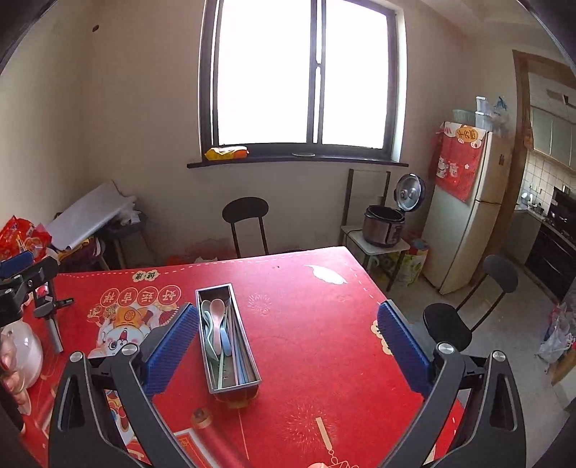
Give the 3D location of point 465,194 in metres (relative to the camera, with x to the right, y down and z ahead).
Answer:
(1.292, -0.322, 1.186)

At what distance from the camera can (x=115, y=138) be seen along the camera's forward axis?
95.0 centimetres

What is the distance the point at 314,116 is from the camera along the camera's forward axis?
1.32m

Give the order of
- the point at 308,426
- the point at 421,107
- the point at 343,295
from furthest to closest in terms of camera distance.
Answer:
the point at 421,107, the point at 343,295, the point at 308,426

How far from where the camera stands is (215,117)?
1157mm

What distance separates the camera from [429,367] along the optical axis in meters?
0.06

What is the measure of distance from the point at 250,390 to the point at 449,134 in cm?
193.7

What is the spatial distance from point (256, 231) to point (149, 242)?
0.75m

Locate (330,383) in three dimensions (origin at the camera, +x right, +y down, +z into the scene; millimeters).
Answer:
(87, 285, 365)

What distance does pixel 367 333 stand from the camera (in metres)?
0.47

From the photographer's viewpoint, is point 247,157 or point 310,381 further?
point 247,157

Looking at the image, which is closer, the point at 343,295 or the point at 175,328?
the point at 175,328

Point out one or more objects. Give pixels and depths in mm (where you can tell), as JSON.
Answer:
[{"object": "fridge", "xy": [464, 216], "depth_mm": 1229}, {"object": "glass pot", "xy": [22, 352]}]

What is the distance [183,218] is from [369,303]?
1.20 metres

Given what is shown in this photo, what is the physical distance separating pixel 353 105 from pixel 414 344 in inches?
66.60

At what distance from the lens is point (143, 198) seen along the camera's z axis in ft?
3.85

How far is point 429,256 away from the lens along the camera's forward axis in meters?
1.65

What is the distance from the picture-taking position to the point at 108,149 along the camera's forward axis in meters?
0.96
